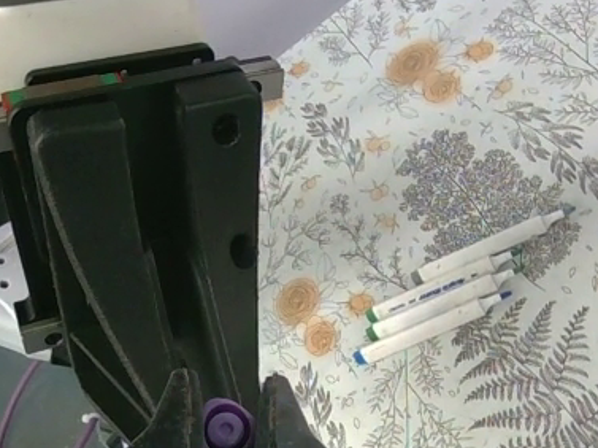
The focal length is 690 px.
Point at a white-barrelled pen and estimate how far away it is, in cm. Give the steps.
Position in the image: (462, 315)
Opposite edges: (355, 360), (512, 294)
Size in pixels = sqrt((512 - 355)^2 + (360 - 294)^2) = 170 px
Actual size ≈ 11.1 cm
Depth = focal length * actual size / size in pixels = 690 * 11.1 / 170 = 45.1 cm
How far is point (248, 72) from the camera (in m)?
0.19
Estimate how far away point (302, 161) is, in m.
0.59
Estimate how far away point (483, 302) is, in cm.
44.8
